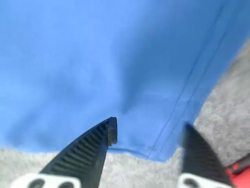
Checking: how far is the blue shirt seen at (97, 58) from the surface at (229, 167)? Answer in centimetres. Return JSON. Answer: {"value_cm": 18.2}
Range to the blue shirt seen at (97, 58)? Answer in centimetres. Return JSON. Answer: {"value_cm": 12.9}
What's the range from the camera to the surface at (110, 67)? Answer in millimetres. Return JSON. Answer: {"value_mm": 131}
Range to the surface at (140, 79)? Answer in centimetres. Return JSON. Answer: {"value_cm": 13.5}
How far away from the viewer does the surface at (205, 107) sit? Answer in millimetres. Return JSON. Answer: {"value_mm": 154}
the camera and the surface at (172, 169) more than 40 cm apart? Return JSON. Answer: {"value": false}
